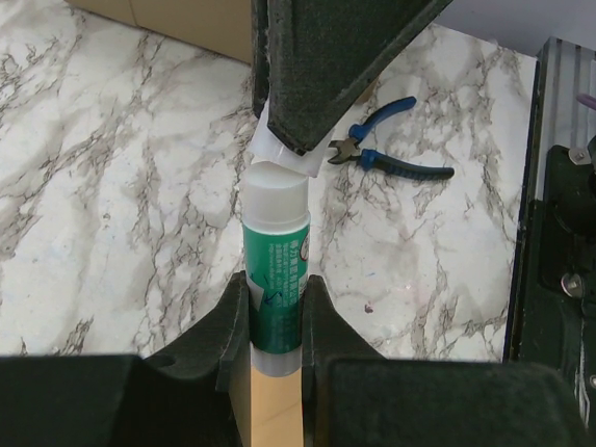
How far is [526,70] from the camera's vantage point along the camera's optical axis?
1.921 ft

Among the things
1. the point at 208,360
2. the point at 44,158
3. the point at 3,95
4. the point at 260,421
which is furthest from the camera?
the point at 3,95

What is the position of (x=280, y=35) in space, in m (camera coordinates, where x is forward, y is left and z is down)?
(0.092, 0.004, -0.042)

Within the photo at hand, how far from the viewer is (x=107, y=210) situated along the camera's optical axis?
0.414 m

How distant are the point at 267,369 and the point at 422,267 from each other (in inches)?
12.86

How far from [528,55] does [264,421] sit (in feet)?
2.129

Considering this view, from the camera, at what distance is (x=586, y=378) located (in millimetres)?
389

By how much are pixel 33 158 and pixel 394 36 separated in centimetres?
44.9

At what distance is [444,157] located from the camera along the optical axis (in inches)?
19.53

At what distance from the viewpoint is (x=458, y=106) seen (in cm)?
53.7

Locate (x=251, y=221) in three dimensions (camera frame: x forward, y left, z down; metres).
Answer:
(0.110, 0.013, 0.000)

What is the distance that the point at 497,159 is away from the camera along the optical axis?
505mm

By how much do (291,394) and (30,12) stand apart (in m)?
0.560

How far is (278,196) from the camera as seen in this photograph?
10.5cm

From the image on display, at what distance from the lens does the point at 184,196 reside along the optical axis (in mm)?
431

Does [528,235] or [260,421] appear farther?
[528,235]

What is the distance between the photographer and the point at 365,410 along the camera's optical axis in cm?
3.1

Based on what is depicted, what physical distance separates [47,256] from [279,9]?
15.15 inches

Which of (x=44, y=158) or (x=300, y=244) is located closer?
(x=300, y=244)

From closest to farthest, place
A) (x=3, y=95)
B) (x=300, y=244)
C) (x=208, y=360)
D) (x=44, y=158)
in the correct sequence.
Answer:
1. (x=208, y=360)
2. (x=300, y=244)
3. (x=44, y=158)
4. (x=3, y=95)

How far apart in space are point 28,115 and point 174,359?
1.609 ft

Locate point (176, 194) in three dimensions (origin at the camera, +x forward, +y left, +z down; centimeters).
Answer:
(43.1, 12.8, -3.0)

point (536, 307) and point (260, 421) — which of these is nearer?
point (260, 421)
